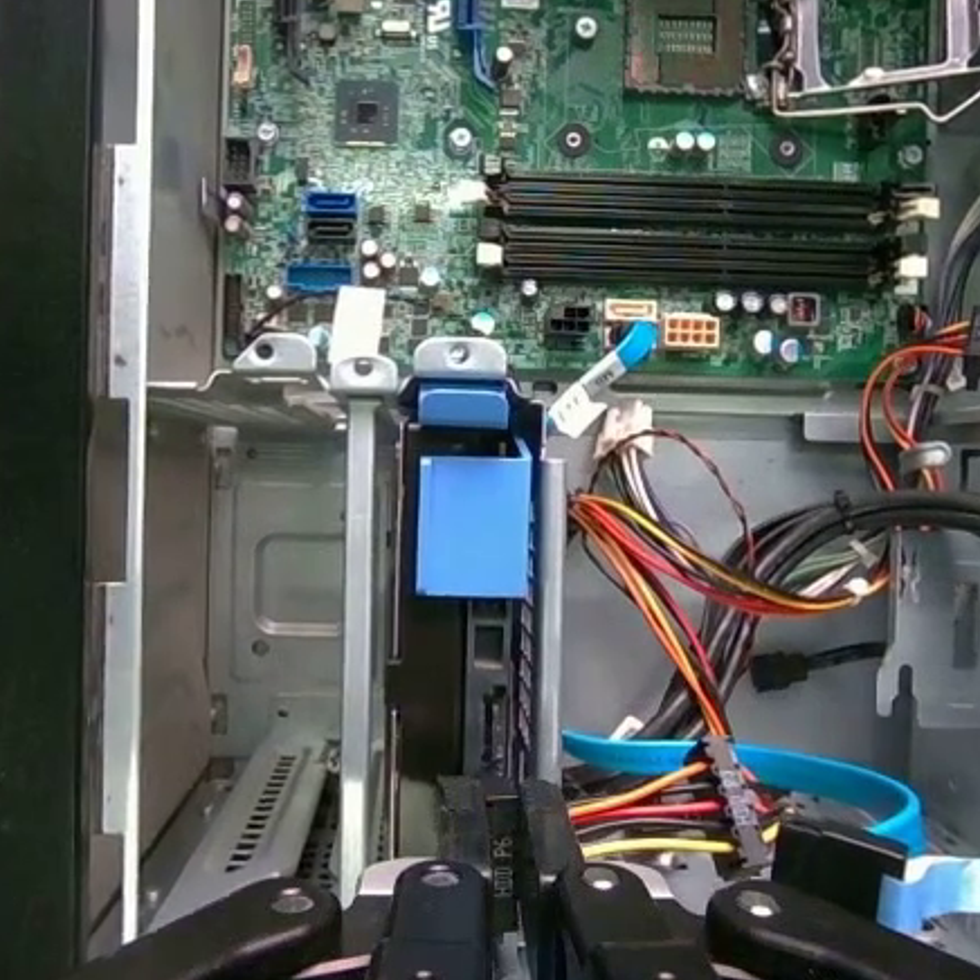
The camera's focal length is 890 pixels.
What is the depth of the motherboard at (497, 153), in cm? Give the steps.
Real size ≈ 24.1 cm
Endpoints: (225, 153), (924, 153)
Apparent size = 924 − 225 = 699 px
Distance = focal length × real size ÷ apparent size = 890 × 24.1 ÷ 699 = 30.7 cm
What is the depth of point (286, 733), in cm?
31.7
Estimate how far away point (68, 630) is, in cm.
15.0
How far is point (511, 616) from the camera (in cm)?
17.1
